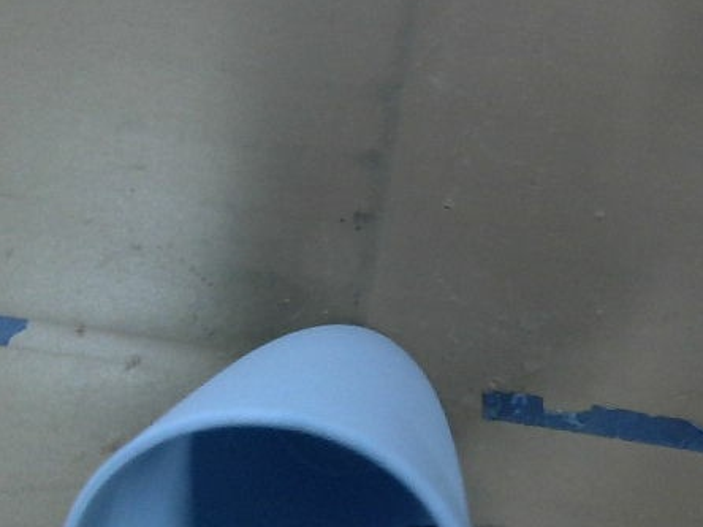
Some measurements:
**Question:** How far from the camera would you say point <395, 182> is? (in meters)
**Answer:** 0.226 m.

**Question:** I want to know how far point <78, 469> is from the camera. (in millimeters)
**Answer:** 250 mm.

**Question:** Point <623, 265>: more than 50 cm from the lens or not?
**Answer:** No.

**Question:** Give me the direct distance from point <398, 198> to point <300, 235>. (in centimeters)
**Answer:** 3.3 cm.

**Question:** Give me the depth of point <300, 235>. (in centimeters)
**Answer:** 23.1 cm.

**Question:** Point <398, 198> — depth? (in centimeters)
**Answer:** 22.6 cm.

